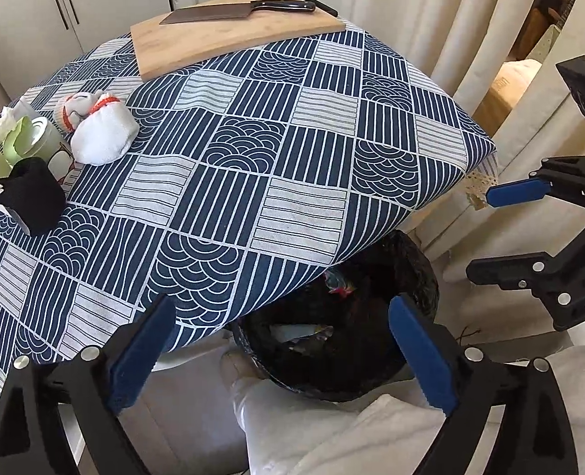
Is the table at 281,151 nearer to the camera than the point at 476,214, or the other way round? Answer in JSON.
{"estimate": "table at 281,151"}
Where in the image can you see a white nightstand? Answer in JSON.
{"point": null}
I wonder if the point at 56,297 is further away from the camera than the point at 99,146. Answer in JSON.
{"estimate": false}
